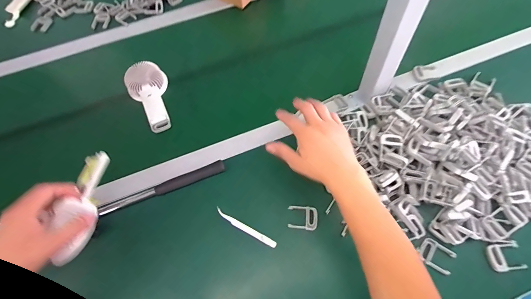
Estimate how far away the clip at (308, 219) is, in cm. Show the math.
Opposite edges: (287, 225), (317, 225)
Physical size ≈ 5.2 cm
Apparent size = 317 - 287 = 30 px
Focal length ≈ 290 px
Depth = focal length · physical size / apparent size = 290 · 5.2 / 30 = 50.3 cm
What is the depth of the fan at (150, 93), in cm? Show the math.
Opposite edges: (130, 66), (170, 128)
Physical size ≈ 16.0 cm
Apparent size = √((170 - 130)² + (128 - 66)²) = 74 px
Depth = focal length · physical size / apparent size = 290 · 16.0 / 74 = 62.7 cm
